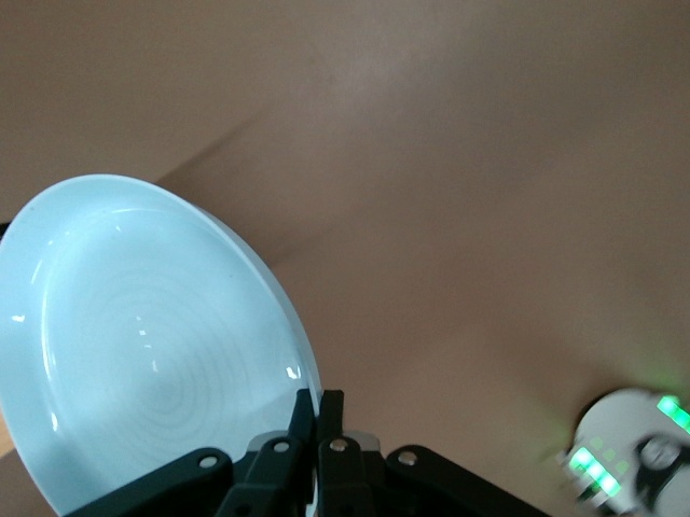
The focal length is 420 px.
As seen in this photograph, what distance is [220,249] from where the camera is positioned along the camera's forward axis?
15.8 centimetres

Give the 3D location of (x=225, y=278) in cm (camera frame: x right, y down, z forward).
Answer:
(-4.7, 0.7, 16.2)

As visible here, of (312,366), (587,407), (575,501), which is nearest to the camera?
(312,366)

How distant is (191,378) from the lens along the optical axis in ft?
0.592

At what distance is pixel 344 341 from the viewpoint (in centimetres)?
59.5

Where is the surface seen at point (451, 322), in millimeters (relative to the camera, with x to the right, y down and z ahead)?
(149, 90, 602)

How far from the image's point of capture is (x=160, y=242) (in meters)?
0.167

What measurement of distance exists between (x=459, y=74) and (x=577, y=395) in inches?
20.28

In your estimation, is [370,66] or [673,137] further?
[673,137]

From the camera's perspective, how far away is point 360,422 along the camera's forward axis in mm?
630

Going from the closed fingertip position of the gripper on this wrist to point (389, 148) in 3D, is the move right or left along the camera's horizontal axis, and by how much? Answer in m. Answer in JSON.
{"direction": "right", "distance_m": 0.065}

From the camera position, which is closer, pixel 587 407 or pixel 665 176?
pixel 665 176

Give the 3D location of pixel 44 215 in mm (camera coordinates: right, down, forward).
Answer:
(-121, -18, 164)

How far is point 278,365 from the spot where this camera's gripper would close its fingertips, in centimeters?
2.4

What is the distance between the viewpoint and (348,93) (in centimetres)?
51.6

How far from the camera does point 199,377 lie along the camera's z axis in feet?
0.586

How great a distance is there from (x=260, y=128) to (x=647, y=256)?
1.886 ft

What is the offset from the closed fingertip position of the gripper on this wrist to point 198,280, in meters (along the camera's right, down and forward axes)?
(-0.049, -0.052, 0.003)

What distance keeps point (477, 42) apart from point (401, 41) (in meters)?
0.095

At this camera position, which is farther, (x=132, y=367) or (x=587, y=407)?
(x=587, y=407)

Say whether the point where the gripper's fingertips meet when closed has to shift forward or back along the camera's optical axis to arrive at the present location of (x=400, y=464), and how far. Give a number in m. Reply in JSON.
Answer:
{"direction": "back", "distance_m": 0.057}

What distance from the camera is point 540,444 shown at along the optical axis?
2.192 feet

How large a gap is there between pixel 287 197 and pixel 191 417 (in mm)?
388

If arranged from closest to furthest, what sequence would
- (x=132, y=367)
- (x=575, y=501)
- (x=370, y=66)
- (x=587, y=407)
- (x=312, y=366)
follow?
1. (x=312, y=366)
2. (x=132, y=367)
3. (x=370, y=66)
4. (x=587, y=407)
5. (x=575, y=501)

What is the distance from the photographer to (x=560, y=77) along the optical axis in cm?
53.1

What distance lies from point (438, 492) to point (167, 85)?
0.536 metres

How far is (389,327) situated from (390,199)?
182 millimetres
